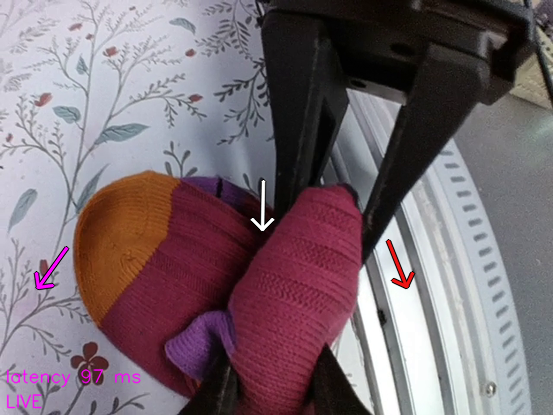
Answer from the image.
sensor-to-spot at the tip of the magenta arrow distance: 4 inches
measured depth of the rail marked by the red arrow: 6 inches
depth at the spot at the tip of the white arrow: 5 inches
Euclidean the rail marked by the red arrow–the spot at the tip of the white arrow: 3 inches
